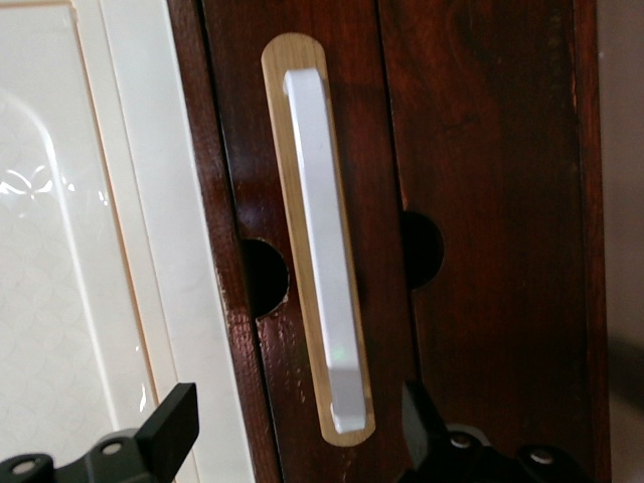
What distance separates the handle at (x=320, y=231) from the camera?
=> 15.7 cm
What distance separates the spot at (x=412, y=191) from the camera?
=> 18.7 cm
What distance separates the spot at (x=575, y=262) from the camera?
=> 20.2 cm
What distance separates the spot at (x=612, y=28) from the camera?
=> 18.0 cm
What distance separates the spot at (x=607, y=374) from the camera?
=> 21.6 cm
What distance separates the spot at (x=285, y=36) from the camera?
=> 17.0 cm
